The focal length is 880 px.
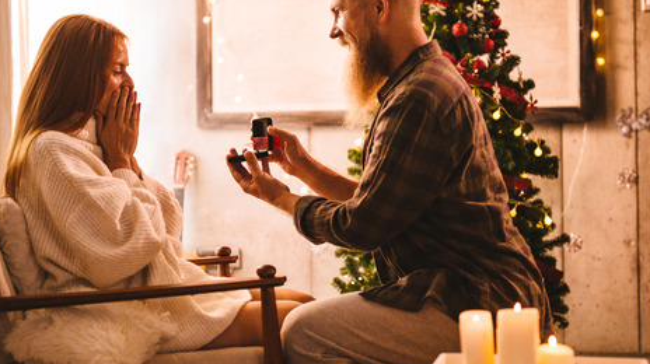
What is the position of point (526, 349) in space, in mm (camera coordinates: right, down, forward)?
(319, 265, 1414)

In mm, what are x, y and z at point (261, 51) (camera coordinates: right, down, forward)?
(-310, -637, 4265)

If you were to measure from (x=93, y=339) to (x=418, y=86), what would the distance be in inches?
35.8

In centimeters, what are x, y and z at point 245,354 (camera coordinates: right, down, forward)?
(-18, 39, 199)

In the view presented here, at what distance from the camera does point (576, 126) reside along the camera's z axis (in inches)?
161

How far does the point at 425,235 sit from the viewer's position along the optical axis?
2051 mm

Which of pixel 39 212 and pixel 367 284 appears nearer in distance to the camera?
pixel 39 212

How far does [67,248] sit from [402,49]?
988 millimetres

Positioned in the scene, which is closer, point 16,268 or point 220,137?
point 16,268

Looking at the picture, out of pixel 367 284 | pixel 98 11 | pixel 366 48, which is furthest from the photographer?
pixel 98 11

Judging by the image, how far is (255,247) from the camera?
432 centimetres

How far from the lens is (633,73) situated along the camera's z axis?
4073 mm

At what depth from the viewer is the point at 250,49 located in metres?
4.27

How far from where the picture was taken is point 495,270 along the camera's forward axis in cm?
202

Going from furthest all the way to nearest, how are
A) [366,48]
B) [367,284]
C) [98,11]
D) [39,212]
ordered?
1. [98,11]
2. [367,284]
3. [366,48]
4. [39,212]

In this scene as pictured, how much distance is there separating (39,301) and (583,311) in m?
2.93

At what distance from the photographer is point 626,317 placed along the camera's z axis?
4092 mm

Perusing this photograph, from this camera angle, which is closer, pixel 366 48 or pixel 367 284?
pixel 366 48

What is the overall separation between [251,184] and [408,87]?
22.9 inches

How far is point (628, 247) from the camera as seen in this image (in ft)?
13.4

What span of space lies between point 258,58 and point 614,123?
1.71 meters

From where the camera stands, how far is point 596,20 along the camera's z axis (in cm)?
405

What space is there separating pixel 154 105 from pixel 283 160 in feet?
6.14
